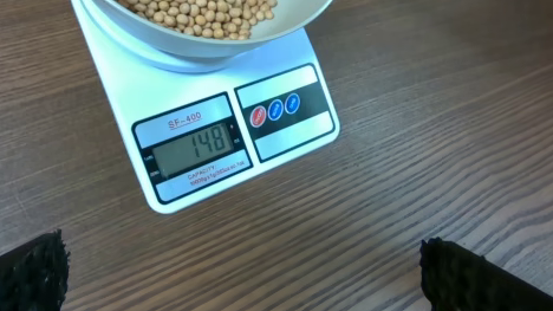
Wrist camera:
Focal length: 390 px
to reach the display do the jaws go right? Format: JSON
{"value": false}
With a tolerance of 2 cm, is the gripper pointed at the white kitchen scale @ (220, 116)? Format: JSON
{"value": false}
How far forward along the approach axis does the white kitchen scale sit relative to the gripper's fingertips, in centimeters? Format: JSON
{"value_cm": 16.6}
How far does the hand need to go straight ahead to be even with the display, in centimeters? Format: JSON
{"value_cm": 15.0}
